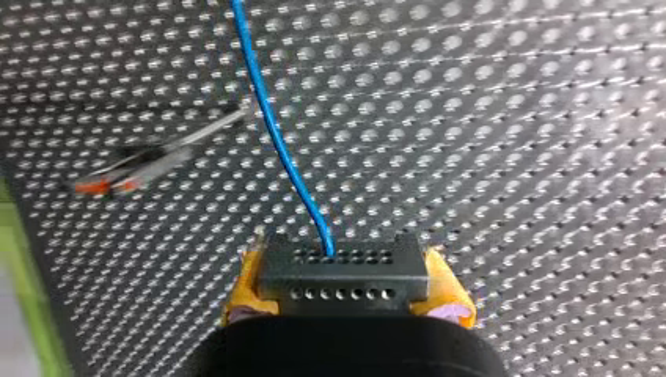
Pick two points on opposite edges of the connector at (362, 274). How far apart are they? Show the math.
Physical size ≈ 4.3 cm
Edges: (258, 274), (426, 274)
Size in the image = 426 - 258 = 168 px
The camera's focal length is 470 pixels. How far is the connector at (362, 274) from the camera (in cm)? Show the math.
Depth = focal length × physical size / size in the image = 470 × 4.3 / 168 = 12.0 cm
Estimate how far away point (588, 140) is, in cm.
31.3
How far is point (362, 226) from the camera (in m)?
0.378
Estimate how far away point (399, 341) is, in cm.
8.5
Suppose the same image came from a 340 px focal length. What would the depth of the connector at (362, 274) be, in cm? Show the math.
Depth = focal length × physical size / size in the image = 340 × 4.3 / 168 = 8.7 cm
